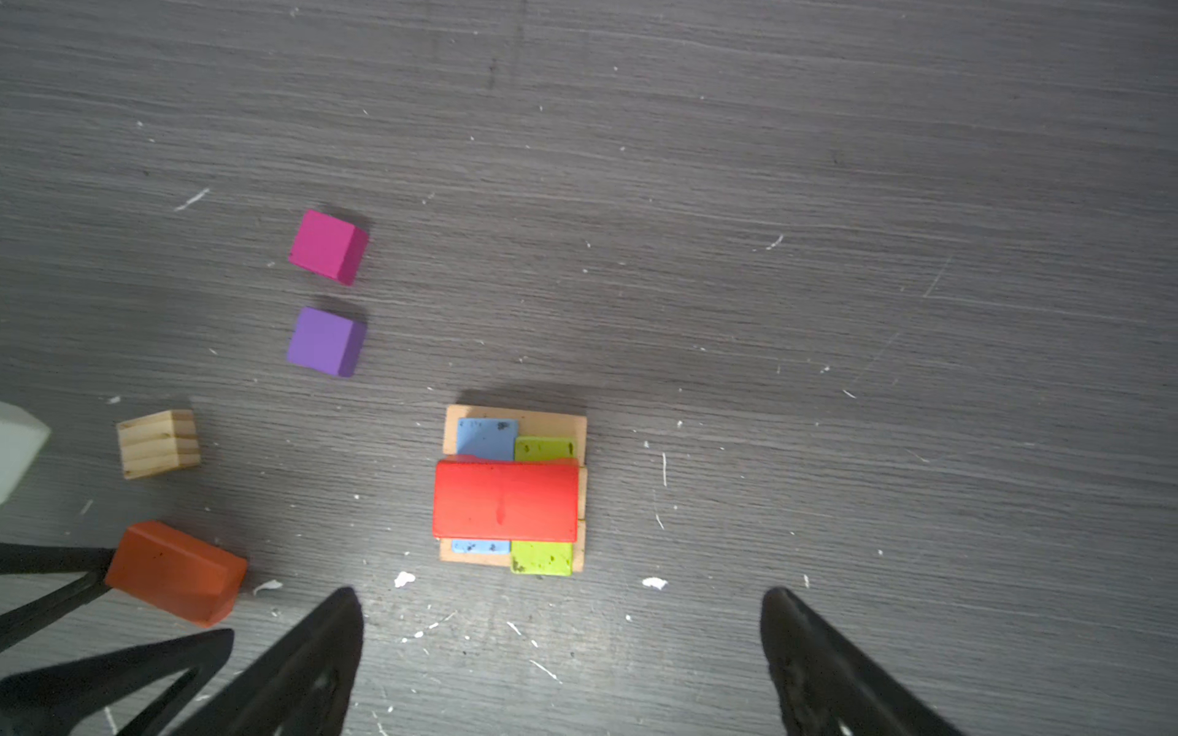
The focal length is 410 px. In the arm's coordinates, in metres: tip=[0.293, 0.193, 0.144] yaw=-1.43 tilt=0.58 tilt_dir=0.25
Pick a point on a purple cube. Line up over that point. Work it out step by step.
Purple cube: pixel (326, 341)
Spot straight below the gripper: (574, 523)
Error right in the image: about -0.134 m
Error up in the image: about 0.079 m
Image right, in the arm's axes = (cos(yaw), sin(yaw)) = (cos(-1.43), sin(-1.43)) = (0.140, -0.990)
Image up, in the arm's axes = (-sin(yaw), cos(yaw)) = (0.990, 0.140)
Move = error right * image right + error up * image up = -0.134 * (0.140, -0.990) + 0.079 * (0.990, 0.140) = (0.059, 0.144) m
Goal = tip + move = (0.293, 0.193) + (0.059, 0.144) = (0.352, 0.337) m
Distance to move = sqrt(0.059^2 + 0.144^2) = 0.156 m
Lined up before the move (within 0.02 m)? 0.156 >= 0.02, so no
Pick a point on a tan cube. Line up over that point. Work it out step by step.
Tan cube: pixel (158, 443)
Spot straight below the gripper: (574, 523)
Error right in the image: about -0.223 m
Error up in the image: about 0.028 m
Image right, in the arm's axes = (cos(yaw), sin(yaw)) = (cos(-1.43), sin(-1.43)) = (0.140, -0.990)
Image up, in the arm's axes = (-sin(yaw), cos(yaw)) = (0.990, 0.140)
Move = error right * image right + error up * image up = -0.223 * (0.140, -0.990) + 0.028 * (0.990, 0.140) = (-0.004, 0.225) m
Goal = tip + move = (0.293, 0.193) + (-0.004, 0.225) = (0.289, 0.418) m
Distance to move = sqrt((-0.004)^2 + 0.225^2) = 0.225 m
Lined up before the move (within 0.02 m)? 0.225 >= 0.02, so no
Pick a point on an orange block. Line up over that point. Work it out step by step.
Orange block: pixel (175, 571)
Spot straight below the gripper: (574, 523)
Error right in the image: about -0.209 m
Error up in the image: about -0.034 m
Image right, in the arm's axes = (cos(yaw), sin(yaw)) = (cos(-1.43), sin(-1.43)) = (0.140, -0.990)
Image up, in the arm's axes = (-sin(yaw), cos(yaw)) = (0.990, 0.140)
Move = error right * image right + error up * image up = -0.209 * (0.140, -0.990) + (-0.034) * (0.990, 0.140) = (-0.063, 0.202) m
Goal = tip + move = (0.293, 0.193) + (-0.063, 0.202) = (0.230, 0.395) m
Distance to move = sqrt((-0.063)^2 + 0.202^2) = 0.212 m
Lined up before the move (within 0.02 m)? 0.212 >= 0.02, so no
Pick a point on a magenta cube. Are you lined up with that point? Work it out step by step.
Magenta cube: pixel (327, 247)
Spot straight below the gripper: (574, 523)
Error right in the image: about -0.136 m
Error up in the image: about 0.126 m
Image right, in the arm's axes = (cos(yaw), sin(yaw)) = (cos(-1.43), sin(-1.43)) = (0.140, -0.990)
Image up, in the arm's axes = (-sin(yaw), cos(yaw)) = (0.990, 0.140)
Move = error right * image right + error up * image up = -0.136 * (0.140, -0.990) + 0.126 * (0.990, 0.140) = (0.106, 0.152) m
Goal = tip + move = (0.293, 0.193) + (0.106, 0.152) = (0.399, 0.345) m
Distance to move = sqrt(0.106^2 + 0.152^2) = 0.185 m
Lined up (within 0.02 m)? 0.185 >= 0.02, so no
